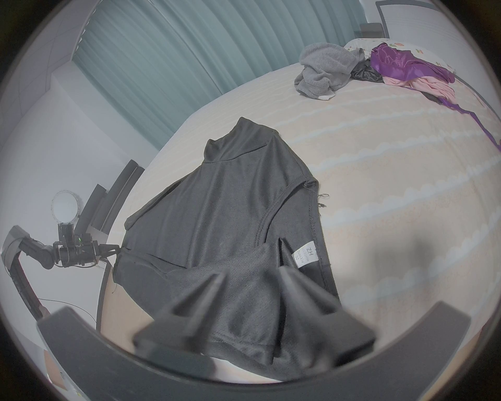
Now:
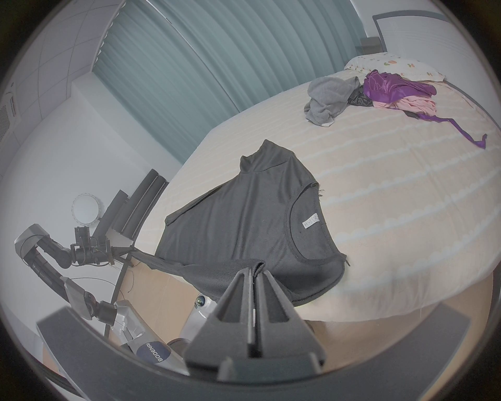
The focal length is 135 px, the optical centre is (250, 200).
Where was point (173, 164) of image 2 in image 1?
[152, 154]
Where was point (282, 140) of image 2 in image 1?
[264, 117]
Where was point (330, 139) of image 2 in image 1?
[332, 114]
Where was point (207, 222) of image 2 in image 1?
[159, 232]
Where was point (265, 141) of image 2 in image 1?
[241, 119]
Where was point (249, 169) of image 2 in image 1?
[215, 157]
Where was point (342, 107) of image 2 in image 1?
[344, 80]
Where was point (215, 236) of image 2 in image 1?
[164, 255]
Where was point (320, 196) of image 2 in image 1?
[321, 206]
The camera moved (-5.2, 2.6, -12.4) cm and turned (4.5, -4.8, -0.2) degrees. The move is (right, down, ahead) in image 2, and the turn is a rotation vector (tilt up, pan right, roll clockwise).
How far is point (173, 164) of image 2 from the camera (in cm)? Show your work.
In image 1: (152, 154)
Lens distortion: too large to triangulate
Estimated depth ≈ 237.6 cm
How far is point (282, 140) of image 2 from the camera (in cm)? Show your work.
In image 1: (264, 117)
Lens distortion: too large to triangulate
Estimated depth ≈ 45.5 cm
